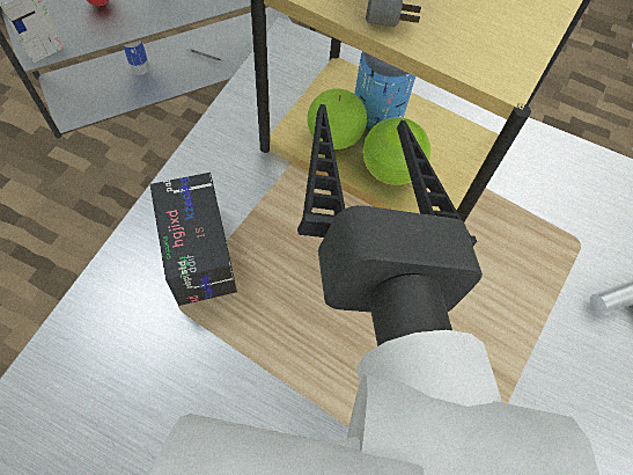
Which is closest to the camera between the charger at (389, 9) and the box at (192, 239)? -> the charger
Please tell me the depth of pixel (591, 43) as seen from the camera. No need to be exact. -> 1932 millimetres
camera to pixel (346, 123) distance pls
No need to be exact. -> 671 millimetres
does pixel (116, 65) sit closer to the lens than pixel (185, 284) does -> no
How far back from the lens is pixel (265, 101)? No need to be exact. -> 649 millimetres
Depth to pixel (362, 77), please. No need to be exact. -> 676 millimetres
